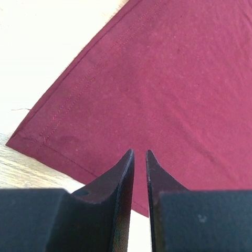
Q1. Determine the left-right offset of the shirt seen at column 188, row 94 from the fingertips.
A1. I'd say 6.2 cm to the right.

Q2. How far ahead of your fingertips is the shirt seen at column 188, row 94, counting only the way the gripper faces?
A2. 13.3 cm from the fingertips.

